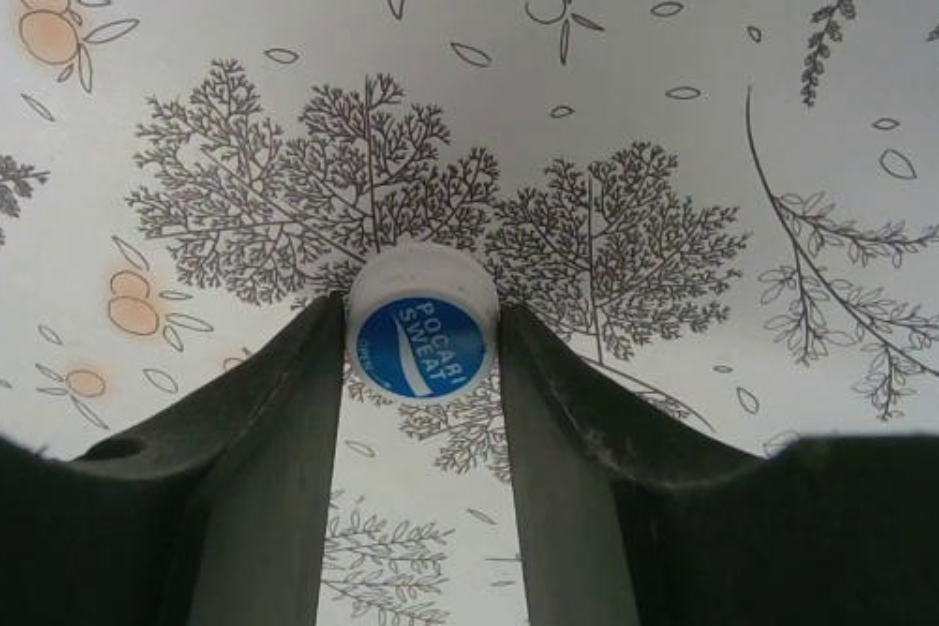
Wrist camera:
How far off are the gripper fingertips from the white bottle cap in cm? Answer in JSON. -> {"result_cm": 1.2}
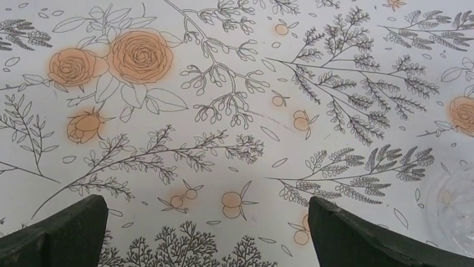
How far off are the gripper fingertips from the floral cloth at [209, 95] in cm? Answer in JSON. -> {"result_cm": 7.8}
